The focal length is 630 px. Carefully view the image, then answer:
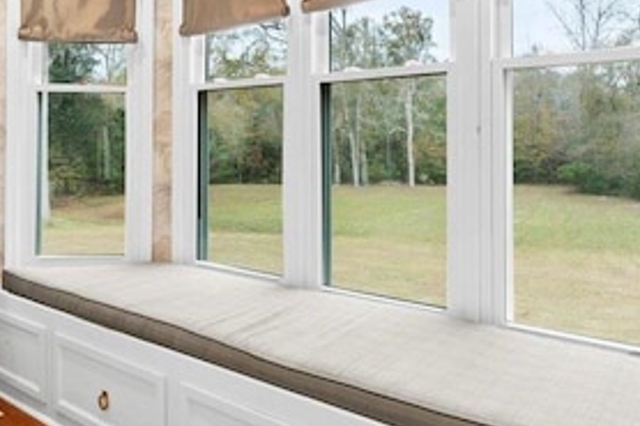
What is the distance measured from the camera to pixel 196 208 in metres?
2.95

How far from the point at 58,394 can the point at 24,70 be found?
1501mm

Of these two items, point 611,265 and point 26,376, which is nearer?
point 611,265

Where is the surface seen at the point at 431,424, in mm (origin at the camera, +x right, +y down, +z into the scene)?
(246, 473, 1528)

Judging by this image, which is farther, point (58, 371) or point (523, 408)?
point (58, 371)

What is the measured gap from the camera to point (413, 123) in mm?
2307

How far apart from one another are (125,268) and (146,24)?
117 centimetres

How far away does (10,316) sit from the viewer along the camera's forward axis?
2708 millimetres

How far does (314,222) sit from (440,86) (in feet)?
2.44

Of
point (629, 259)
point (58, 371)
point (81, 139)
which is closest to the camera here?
point (629, 259)

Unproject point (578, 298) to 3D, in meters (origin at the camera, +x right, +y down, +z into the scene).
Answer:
(0.78, 0.25, 2.04)

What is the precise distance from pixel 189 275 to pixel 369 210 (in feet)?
2.80

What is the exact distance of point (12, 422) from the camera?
2572 millimetres

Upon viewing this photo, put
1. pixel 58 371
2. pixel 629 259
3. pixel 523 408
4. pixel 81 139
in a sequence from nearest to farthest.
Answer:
pixel 523 408 → pixel 629 259 → pixel 58 371 → pixel 81 139

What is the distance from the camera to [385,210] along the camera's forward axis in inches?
95.2

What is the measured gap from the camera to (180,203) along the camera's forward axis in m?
2.94

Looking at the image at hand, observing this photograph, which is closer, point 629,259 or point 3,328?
point 629,259

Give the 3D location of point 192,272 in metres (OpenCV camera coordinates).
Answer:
(-0.57, 0.25, 2.79)

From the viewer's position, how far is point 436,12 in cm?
220

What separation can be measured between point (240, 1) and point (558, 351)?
70.2 inches

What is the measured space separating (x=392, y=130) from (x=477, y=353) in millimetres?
884

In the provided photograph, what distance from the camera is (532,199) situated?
6.81 ft

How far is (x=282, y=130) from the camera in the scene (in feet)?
8.73
